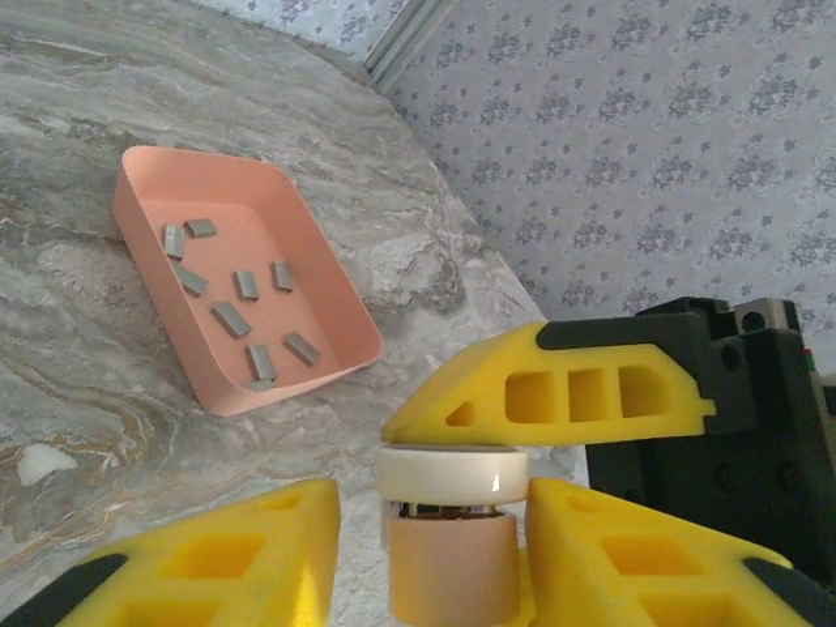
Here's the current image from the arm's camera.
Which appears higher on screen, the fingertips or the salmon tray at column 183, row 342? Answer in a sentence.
In the shot, the salmon tray at column 183, row 342 appears higher than the fingertips.
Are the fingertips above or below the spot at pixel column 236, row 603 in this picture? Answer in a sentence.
In the picture, the fingertips are above the spot at pixel column 236, row 603.
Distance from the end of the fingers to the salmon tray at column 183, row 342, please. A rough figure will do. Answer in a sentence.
The distance from the fingertips to the salmon tray is 10 in.
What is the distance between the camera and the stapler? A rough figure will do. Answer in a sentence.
The stapler lies at roughly 3 in from the camera.
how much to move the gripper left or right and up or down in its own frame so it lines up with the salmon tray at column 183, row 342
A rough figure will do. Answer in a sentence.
Aligning the claw with the salmon tray at column 183, row 342 in the end effector's frame takes 6 in to the left and 3 in down.
